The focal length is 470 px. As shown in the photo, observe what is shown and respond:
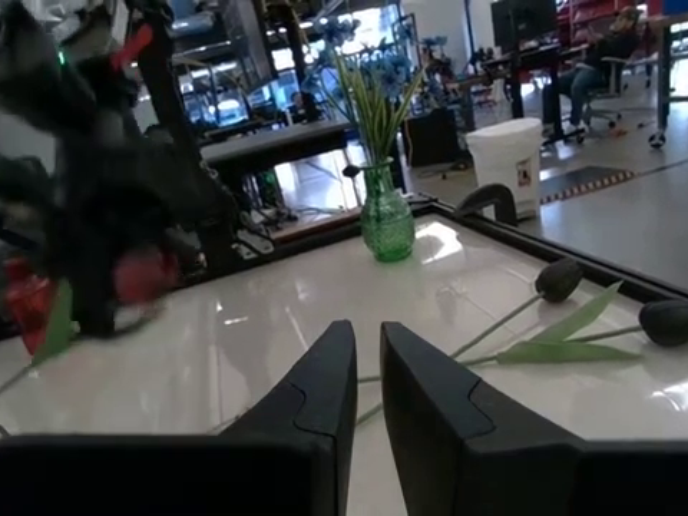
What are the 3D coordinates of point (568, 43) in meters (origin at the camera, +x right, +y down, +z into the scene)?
(2.279, -2.184, 4.745)

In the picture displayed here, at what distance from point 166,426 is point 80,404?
13.2 centimetres

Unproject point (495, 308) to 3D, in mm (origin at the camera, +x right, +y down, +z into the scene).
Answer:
(150, 51, 465)

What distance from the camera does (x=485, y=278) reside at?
20.98 inches

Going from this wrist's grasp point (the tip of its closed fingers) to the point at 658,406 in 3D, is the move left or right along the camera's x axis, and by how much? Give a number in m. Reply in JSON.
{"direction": "right", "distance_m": 0.200}

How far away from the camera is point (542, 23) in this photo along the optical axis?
178.79 inches

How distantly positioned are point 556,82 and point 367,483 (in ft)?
17.185

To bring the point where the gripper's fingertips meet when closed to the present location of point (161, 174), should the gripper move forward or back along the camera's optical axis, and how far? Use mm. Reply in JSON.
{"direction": "forward", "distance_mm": 243}

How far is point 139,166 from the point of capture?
0.343 metres

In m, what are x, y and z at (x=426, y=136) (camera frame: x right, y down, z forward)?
(0.916, -1.359, 5.208)

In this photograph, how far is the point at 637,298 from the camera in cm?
42.5

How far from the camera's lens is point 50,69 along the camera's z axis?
1.042 ft

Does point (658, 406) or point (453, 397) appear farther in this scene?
point (658, 406)

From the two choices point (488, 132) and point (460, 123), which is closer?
point (488, 132)

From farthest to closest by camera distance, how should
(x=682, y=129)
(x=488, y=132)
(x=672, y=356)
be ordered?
(x=682, y=129) > (x=488, y=132) > (x=672, y=356)

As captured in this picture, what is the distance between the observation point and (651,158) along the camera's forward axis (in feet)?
12.522

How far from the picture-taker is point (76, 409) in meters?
0.453

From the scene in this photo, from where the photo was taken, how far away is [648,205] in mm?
2954

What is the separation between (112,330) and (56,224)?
0.284 ft

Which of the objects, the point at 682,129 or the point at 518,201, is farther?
the point at 682,129

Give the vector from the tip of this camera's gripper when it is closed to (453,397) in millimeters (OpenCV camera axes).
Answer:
(10, 2, -42)

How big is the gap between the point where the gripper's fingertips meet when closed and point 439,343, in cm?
33.8

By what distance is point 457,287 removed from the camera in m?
0.529

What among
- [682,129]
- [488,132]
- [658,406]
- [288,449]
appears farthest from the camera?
[682,129]

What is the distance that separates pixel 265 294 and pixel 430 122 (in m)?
4.915

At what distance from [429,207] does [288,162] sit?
21.44 inches

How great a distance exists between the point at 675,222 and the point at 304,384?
3.175 m
